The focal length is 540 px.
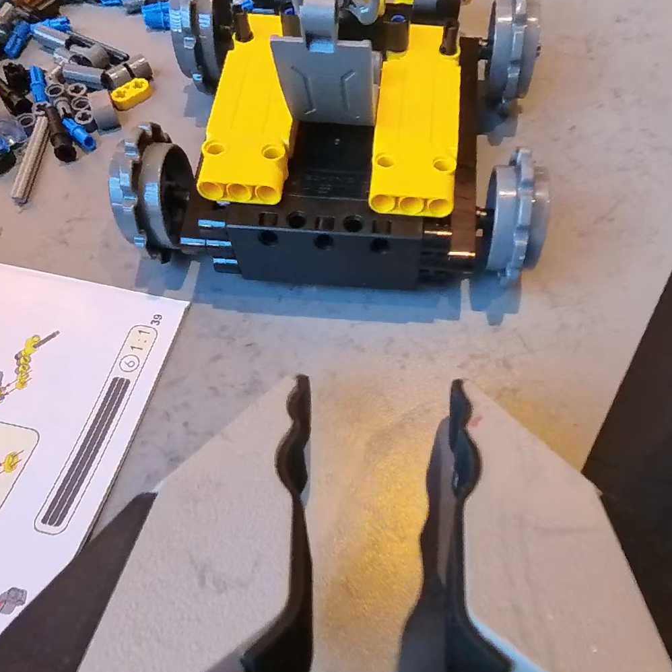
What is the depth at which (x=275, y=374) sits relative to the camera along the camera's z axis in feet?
0.572

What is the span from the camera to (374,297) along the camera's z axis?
18.8 cm

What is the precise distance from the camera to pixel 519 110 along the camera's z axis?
0.232 m

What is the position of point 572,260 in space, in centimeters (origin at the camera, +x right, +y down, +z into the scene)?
(8.4, -2.4, 19.1)

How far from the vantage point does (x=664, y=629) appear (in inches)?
2.40

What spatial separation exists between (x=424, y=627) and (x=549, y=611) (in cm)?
7.7

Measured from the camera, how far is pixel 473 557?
0.075 meters

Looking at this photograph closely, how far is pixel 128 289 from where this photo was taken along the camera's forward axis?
195 mm

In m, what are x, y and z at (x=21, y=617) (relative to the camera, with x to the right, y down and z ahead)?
(-0.042, 0.038, 0.070)

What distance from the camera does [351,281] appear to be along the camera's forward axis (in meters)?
0.179

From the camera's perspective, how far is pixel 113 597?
0.072 meters

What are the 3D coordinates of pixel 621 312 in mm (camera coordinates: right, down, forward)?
(97, -6, 178)

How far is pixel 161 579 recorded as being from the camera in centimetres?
7.4
